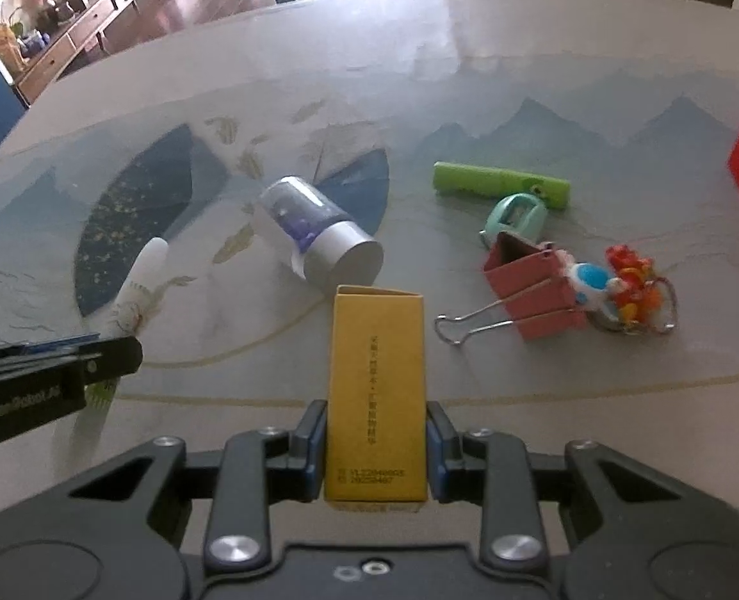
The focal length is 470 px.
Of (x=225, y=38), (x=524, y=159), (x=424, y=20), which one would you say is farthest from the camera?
(x=225, y=38)

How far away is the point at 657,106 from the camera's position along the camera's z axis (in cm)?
28.8

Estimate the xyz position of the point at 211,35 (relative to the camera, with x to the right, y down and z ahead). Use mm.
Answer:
(-179, -298, 459)

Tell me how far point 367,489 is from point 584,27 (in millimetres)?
434

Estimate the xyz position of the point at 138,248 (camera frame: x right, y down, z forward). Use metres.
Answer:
(-0.157, -0.035, 0.296)

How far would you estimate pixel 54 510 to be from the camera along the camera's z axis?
5.6 cm

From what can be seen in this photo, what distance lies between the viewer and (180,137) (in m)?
0.355

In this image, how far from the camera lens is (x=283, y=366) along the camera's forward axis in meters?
0.231

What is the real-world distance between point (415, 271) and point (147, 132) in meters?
0.287

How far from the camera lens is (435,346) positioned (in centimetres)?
22.2

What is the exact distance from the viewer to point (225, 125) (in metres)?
0.350

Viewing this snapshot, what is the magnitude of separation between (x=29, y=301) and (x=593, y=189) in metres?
0.396

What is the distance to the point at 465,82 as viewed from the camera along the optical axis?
328 millimetres

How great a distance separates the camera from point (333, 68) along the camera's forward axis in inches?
14.44

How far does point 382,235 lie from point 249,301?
0.268 feet

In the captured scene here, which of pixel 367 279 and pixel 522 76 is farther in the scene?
pixel 522 76

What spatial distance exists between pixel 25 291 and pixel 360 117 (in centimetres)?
28.9

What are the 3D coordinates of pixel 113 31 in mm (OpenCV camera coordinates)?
(-1713, -1779, 2475)

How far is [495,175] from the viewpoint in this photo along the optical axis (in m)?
0.251

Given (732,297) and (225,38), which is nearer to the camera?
(732,297)

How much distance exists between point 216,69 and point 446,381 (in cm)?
37.4

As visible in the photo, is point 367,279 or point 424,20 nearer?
point 367,279

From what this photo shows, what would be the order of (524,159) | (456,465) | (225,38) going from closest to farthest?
(456,465)
(524,159)
(225,38)
